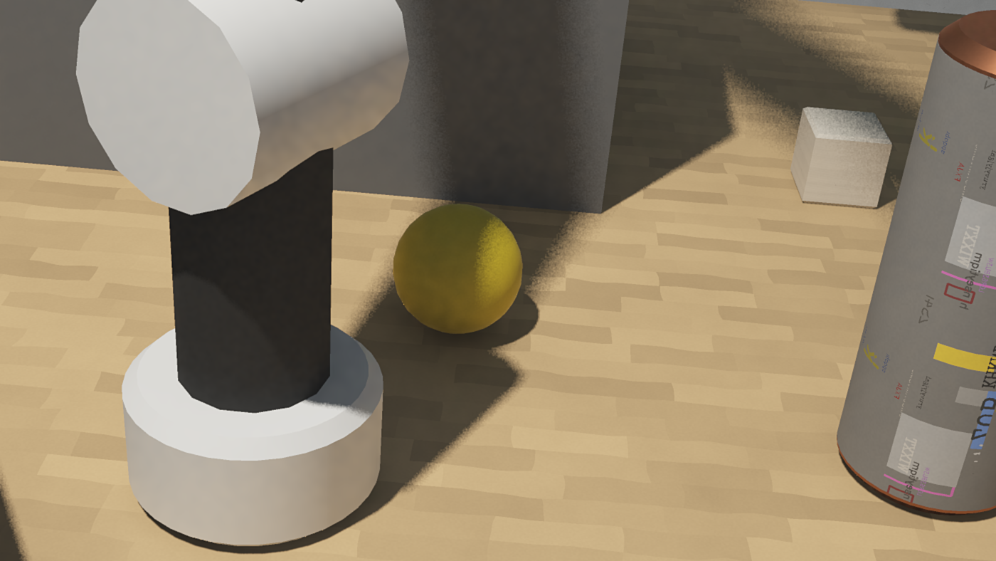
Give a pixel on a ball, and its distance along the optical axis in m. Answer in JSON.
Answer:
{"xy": [457, 268], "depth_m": 0.407}

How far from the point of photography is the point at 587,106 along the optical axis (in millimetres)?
498

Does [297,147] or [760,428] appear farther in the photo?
[760,428]

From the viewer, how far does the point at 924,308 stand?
34.2cm

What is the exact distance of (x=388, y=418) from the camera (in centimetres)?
39.0

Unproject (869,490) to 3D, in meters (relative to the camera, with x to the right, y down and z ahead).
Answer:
(0.108, 0.061, 0.377)

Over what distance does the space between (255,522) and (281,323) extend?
52mm

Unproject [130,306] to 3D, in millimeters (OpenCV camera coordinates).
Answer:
(-123, 9, 433)

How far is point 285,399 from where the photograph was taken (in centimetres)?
33.0

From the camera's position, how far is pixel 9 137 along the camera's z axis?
1.689 ft

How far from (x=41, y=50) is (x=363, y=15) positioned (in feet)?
0.803

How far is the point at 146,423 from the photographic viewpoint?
32.6cm

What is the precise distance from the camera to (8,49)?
49.7 cm

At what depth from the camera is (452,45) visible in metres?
0.488

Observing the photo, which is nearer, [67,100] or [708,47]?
[67,100]

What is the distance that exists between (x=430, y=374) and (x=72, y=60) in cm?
20.1

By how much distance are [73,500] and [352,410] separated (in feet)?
0.266

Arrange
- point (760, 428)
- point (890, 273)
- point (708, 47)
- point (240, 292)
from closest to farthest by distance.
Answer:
point (240, 292) → point (890, 273) → point (760, 428) → point (708, 47)
